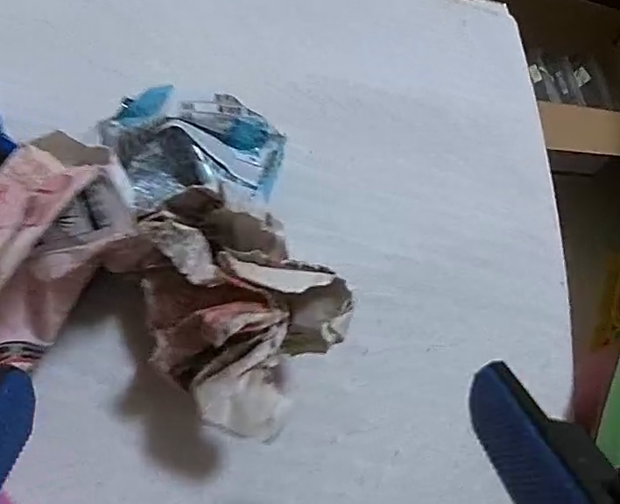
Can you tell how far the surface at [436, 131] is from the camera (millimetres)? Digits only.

266

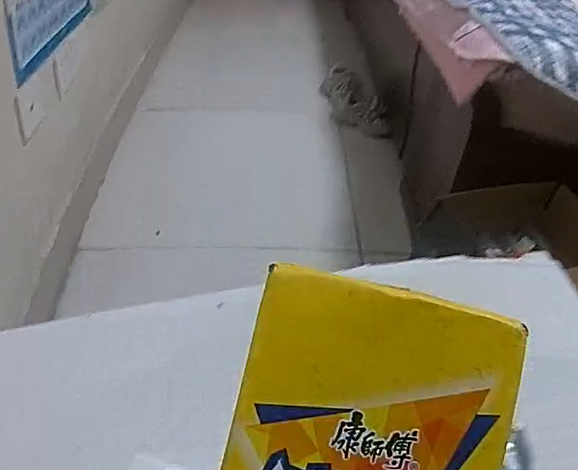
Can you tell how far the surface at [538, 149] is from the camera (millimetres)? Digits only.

876

